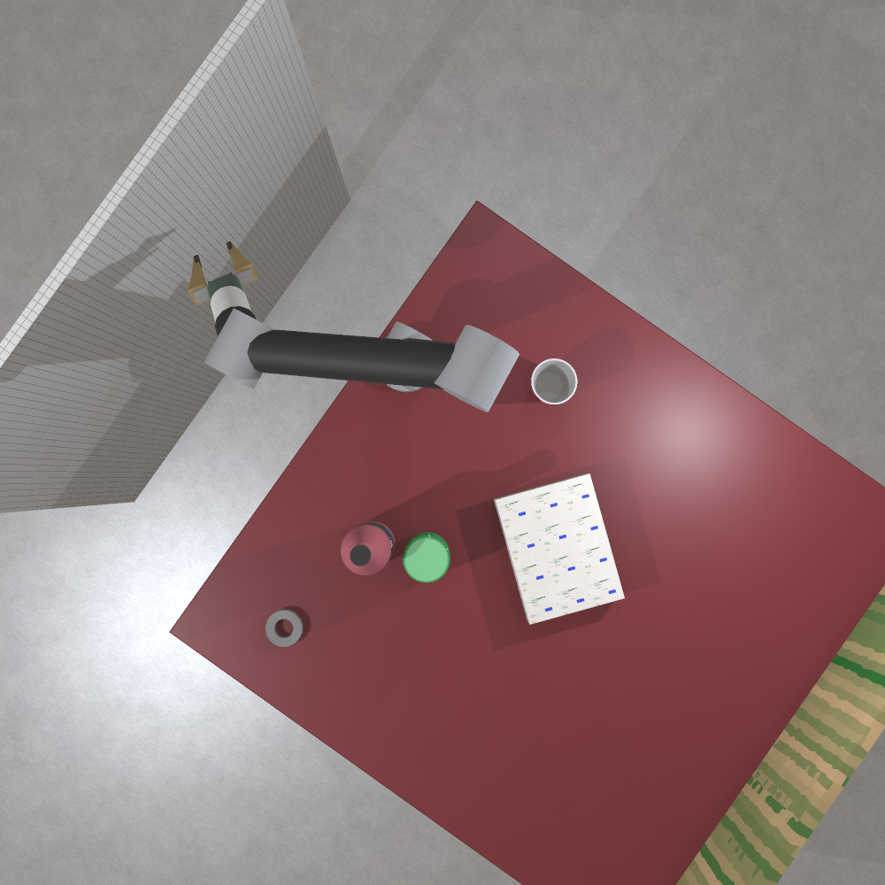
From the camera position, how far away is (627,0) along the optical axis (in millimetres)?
2958

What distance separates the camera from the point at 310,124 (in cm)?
222.0

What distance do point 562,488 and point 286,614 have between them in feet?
1.660

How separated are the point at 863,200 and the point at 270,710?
6.358 feet

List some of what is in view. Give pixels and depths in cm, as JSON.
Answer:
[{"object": "box", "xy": [558, 549], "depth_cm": 193.6}]

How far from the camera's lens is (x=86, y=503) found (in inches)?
98.91

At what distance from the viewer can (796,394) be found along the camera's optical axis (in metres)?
2.930

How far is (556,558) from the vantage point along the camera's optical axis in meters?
1.935

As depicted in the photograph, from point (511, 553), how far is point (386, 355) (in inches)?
21.50

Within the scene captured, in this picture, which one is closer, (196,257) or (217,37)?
(196,257)

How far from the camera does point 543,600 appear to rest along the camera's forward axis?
1.933 meters

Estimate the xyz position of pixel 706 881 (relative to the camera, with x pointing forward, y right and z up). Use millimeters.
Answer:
(1883, 421, -698)

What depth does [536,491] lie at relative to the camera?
1.938 metres

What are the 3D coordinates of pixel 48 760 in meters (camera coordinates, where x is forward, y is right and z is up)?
(2.904, -0.968, -0.781)

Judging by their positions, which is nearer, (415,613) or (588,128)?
(415,613)

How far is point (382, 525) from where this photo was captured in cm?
196.3

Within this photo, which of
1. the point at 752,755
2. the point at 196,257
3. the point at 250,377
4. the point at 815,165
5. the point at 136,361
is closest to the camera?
the point at 250,377

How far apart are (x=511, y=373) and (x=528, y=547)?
0.298m
